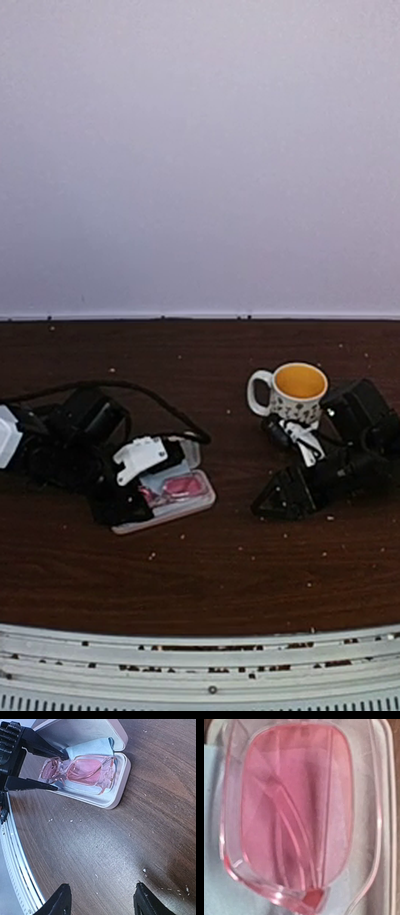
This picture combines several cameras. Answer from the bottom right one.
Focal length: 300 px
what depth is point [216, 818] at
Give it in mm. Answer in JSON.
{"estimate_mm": 98}
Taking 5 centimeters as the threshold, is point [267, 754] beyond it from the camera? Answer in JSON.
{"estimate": true}
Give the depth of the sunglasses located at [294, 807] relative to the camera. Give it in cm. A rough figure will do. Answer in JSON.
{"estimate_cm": 10}
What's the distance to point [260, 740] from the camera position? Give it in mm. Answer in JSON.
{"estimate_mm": 109}
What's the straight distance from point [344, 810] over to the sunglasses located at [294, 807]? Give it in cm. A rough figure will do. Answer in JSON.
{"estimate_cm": 2}
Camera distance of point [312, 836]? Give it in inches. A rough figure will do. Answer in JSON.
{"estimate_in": 4}
